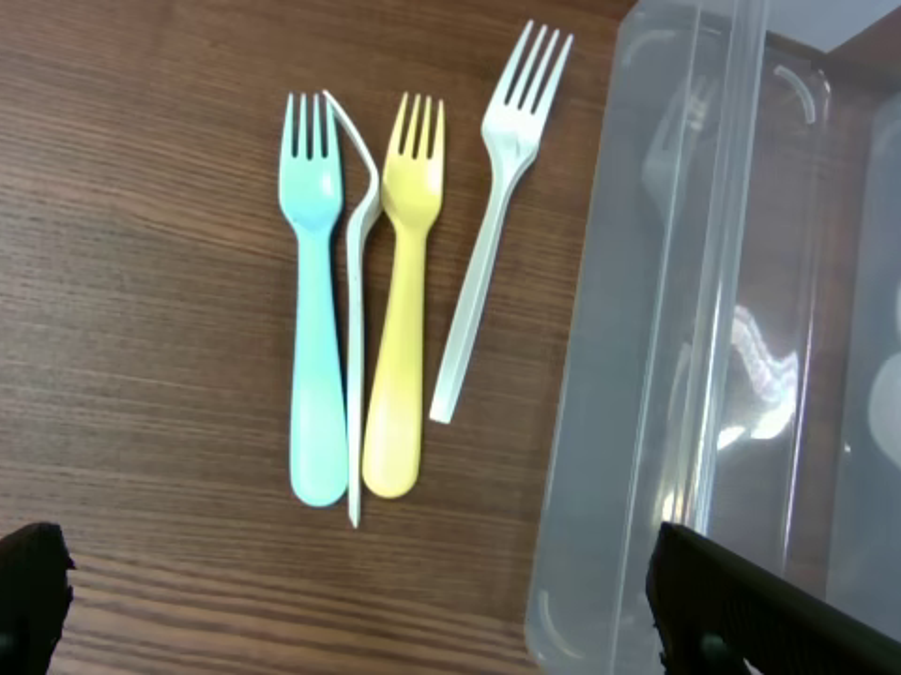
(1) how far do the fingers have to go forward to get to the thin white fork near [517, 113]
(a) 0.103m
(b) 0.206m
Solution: b
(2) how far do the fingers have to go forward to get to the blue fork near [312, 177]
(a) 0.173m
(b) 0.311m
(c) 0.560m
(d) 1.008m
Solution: a
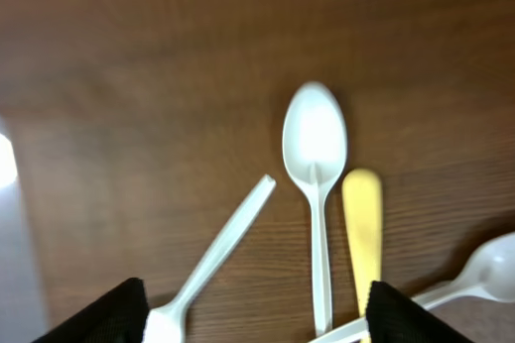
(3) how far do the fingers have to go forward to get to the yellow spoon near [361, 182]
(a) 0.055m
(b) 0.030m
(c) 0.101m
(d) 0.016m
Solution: c
